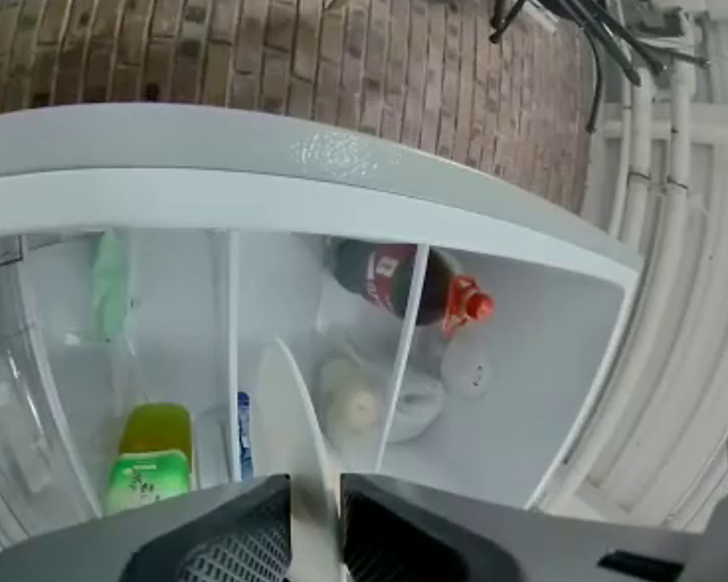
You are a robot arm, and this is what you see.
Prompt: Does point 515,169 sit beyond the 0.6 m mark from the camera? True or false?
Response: true

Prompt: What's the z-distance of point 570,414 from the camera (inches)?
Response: about 14 in

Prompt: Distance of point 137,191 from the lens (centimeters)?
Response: about 8 cm

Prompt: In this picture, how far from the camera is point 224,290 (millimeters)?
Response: about 493 mm

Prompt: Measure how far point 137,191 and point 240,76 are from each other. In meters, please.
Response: about 0.65 m

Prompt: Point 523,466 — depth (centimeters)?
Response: about 41 cm

